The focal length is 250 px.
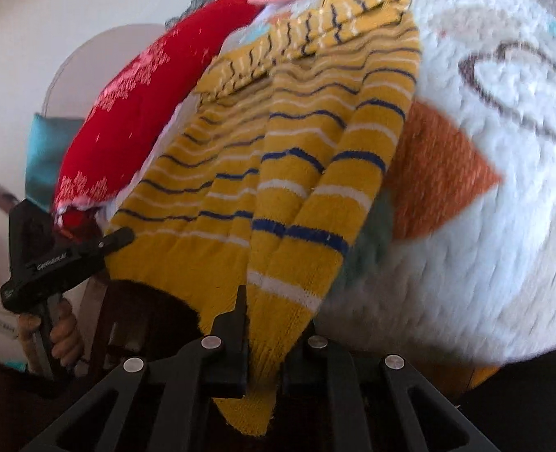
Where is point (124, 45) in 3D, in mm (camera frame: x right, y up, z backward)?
(-1038, 1273, -1173)

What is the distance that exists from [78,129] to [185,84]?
41.7 centimetres

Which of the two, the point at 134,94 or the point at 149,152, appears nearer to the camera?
the point at 134,94

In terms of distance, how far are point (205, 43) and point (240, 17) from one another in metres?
0.25

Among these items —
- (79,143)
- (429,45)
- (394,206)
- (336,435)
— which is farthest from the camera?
(79,143)

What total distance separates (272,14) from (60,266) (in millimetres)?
734

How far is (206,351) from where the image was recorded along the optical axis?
7.2 cm

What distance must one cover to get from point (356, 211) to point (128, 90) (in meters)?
0.72

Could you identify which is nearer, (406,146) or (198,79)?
(406,146)

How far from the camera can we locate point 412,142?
0.12 metres

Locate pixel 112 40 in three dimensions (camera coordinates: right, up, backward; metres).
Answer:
(-1.113, 1.299, -1.098)

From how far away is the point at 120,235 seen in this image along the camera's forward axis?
0.23 meters

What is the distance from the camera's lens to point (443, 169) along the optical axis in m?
0.11

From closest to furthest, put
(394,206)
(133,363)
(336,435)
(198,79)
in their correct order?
(336,435), (133,363), (394,206), (198,79)

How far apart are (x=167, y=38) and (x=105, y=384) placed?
84.8cm

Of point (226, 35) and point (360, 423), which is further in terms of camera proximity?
point (226, 35)

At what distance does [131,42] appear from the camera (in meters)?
1.21

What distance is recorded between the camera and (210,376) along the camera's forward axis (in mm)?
66

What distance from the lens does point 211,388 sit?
0.209ft

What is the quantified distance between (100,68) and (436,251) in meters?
1.86

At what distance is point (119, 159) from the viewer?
1.901 ft

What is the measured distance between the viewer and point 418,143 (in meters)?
0.12

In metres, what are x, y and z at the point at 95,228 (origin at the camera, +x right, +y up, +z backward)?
(-0.588, -0.008, -0.662)
